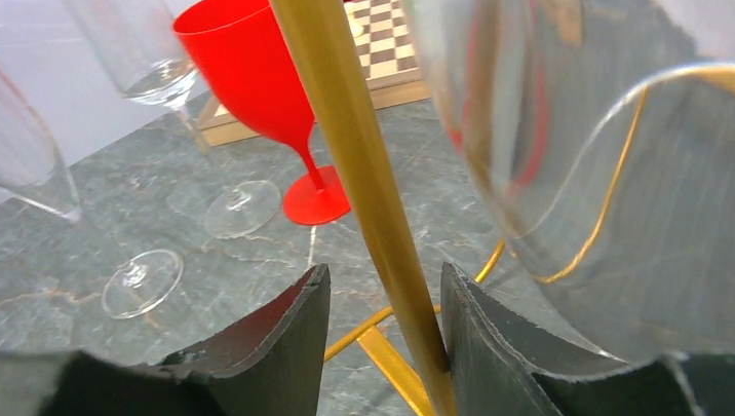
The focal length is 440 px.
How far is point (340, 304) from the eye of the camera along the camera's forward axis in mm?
299

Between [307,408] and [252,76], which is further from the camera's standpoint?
[252,76]

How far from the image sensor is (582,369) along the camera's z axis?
0.06 meters

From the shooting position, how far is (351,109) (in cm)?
7.7

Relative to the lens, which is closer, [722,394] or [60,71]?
[722,394]

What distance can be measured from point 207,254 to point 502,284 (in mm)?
239

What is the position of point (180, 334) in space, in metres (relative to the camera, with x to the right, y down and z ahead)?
(-0.133, 0.090, 0.318)

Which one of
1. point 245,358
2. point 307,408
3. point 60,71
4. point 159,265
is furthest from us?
point 60,71

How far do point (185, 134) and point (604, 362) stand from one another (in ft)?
1.83

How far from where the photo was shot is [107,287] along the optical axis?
37.4 centimetres

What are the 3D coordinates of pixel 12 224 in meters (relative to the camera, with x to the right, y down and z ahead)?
(-0.385, 0.018, 0.496)

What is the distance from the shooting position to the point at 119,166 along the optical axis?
1.739ft

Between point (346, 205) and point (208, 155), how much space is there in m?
0.21

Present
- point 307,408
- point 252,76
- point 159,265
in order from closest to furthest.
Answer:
point 307,408, point 252,76, point 159,265

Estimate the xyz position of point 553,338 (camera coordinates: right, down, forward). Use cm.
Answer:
(3.6, 2.5, 8.4)

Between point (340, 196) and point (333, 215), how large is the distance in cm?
2.1

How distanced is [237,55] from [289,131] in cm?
7.0

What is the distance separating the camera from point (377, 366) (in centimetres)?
25.9

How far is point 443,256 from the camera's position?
1.005 feet

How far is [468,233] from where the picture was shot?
0.32 meters

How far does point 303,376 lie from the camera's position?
10.2 centimetres

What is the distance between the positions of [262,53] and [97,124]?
1.549 feet
